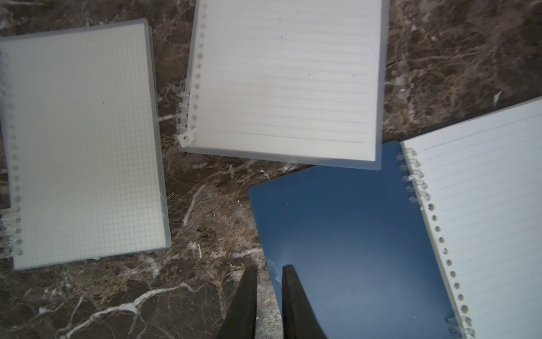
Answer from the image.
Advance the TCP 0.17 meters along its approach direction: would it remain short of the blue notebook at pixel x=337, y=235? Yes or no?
no
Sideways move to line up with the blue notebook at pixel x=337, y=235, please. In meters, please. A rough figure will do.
right 0.06 meters
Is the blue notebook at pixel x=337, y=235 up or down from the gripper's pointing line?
down
